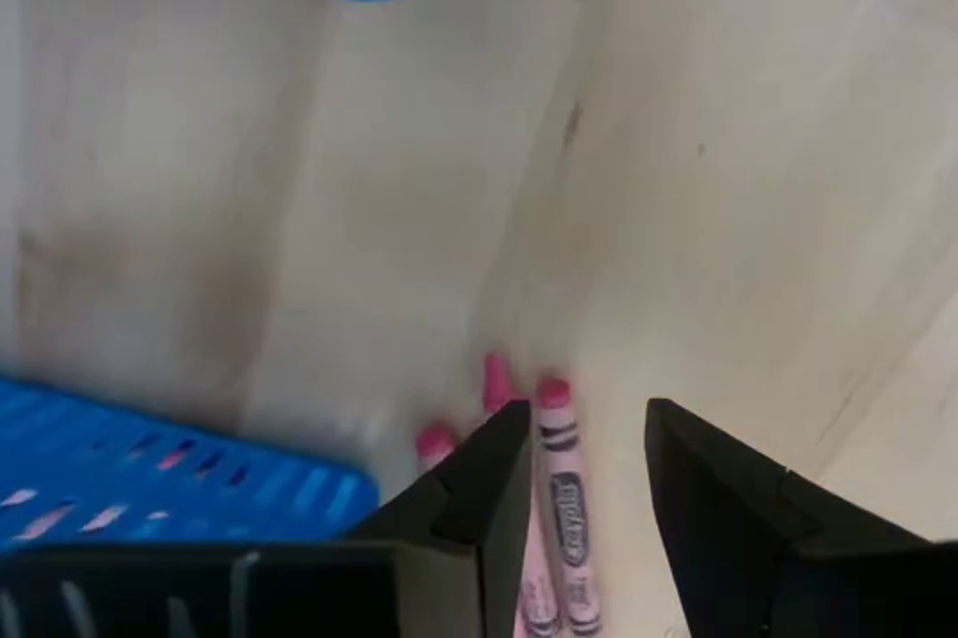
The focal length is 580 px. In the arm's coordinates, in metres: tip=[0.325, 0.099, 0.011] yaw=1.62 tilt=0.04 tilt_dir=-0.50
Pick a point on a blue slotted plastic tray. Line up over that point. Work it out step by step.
Blue slotted plastic tray: at (142, 476)
Spot straight below the gripper: (589, 364)
Error right in the picture ≈ -0.090 m
Error up in the picture ≈ -0.014 m
Picture right, in the arm's axes = (cos(yaw), sin(yaw)) = (cos(1.62), sin(1.62)) = (-0.049, 0.999)
Picture up, in the arm's axes = (-sin(yaw), cos(yaw)) = (-0.999, -0.049)
Move = error right × picture right + error up × picture up = -0.090 × (-0.049, 0.999) + (-0.014) × (-0.999, -0.049) = (0.018, -0.089) m
Goal = tip + move = (0.325, 0.099) + (0.018, -0.089) = (0.343, 0.010) m
Length of the move = √(0.018² + (-0.089)²) = 0.091 m
Already lined up (within 0.02 m)? 0.091 ≥ 0.02, so no
